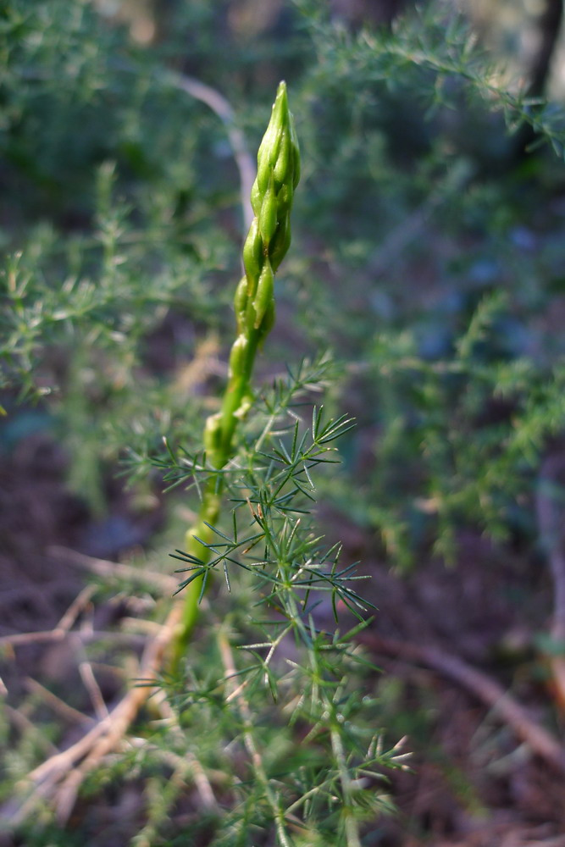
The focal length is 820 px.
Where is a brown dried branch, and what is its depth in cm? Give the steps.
Position in the image: (114, 568)
Opposite edges: (48, 551), (177, 585)
Size in the image = √((177 - 48)² + (585 - 551)²) = 133 px
True size ≈ 4.9 cm
Distance = focal length × true size / size in the image = 820 × 4.9 / 133 = 30.2 cm
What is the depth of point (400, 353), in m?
0.297
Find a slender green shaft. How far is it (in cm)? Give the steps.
Position in the image: (249, 328)
Opposite edges: (177, 662), (283, 82)
Size in the image = √((283 - 177)² + (662 - 82)²) = 590 px
True size ≈ 13.8 cm
Distance = focal length × true size / size in the image = 820 × 13.8 / 590 = 19.2 cm
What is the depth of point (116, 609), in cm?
36.0
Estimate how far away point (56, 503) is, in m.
0.392
